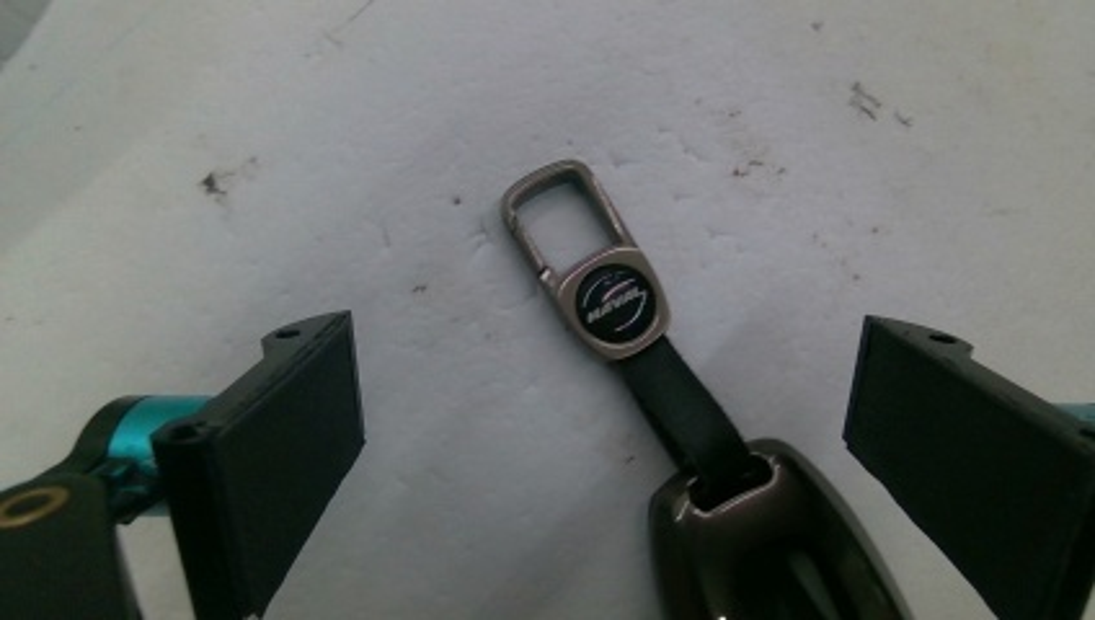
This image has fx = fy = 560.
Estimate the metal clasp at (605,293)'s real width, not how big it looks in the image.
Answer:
Somewhere near 0.021 m.
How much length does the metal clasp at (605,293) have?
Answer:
Roughly 0.043 m.
